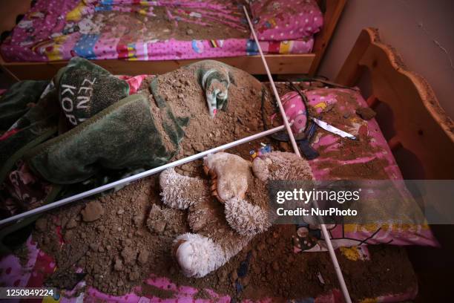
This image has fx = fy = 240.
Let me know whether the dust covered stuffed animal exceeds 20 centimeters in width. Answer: Yes.
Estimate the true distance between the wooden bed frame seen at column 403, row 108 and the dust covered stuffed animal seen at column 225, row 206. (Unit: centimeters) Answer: 75.8
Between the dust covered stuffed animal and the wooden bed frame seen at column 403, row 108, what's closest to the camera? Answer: dust covered stuffed animal
